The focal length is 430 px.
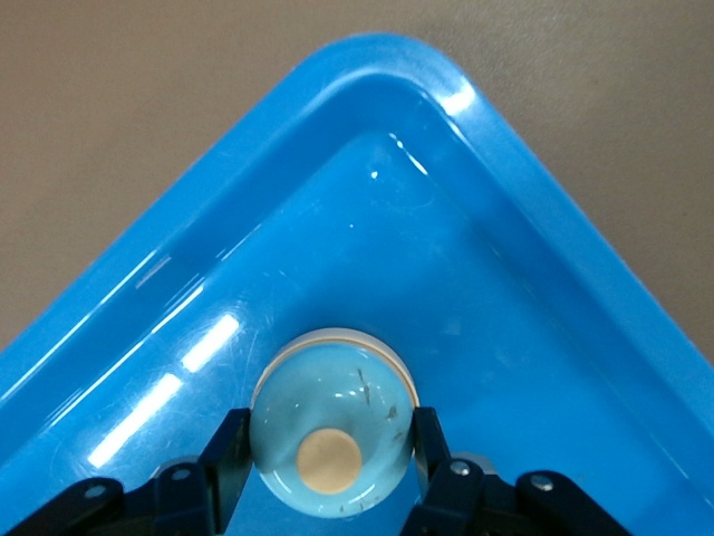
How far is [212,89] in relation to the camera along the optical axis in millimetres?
168

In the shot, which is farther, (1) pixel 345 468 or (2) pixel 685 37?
(2) pixel 685 37

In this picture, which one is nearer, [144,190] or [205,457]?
[205,457]

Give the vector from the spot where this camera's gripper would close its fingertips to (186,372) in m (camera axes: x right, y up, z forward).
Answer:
(-0.060, 0.017, 0.014)

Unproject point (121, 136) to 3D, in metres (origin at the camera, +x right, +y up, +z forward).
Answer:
(-0.095, 0.053, 0.171)

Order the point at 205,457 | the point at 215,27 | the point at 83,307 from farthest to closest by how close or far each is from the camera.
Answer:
1. the point at 215,27
2. the point at 83,307
3. the point at 205,457

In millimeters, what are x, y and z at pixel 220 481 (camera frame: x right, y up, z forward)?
(-39, -59, 120)

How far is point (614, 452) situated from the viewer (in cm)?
17.4

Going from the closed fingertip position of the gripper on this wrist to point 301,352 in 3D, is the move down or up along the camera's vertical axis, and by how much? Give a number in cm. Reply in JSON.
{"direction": "up", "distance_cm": 3.2}

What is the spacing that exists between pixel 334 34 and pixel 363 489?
0.161 metres

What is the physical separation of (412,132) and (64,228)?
145 mm

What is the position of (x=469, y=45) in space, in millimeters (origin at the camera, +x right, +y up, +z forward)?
(42, 85, 163)

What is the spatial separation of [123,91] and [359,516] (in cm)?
19.8

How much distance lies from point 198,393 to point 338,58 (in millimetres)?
139

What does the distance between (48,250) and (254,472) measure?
126 mm

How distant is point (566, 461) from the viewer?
0.176 metres

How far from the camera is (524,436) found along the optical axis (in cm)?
17.5

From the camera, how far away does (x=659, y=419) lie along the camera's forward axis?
161mm

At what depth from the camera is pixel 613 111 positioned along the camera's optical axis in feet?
0.536

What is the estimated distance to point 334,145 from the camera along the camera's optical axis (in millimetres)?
160

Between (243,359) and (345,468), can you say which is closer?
(345,468)

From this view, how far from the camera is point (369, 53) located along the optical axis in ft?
0.440

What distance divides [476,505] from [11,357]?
6.17 inches

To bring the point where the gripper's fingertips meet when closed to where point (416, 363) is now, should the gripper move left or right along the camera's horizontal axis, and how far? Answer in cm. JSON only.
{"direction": "right", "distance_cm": 3.4}

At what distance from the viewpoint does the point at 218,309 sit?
17.4cm

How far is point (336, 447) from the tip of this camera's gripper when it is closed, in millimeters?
36

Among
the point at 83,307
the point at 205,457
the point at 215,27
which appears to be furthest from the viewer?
the point at 215,27
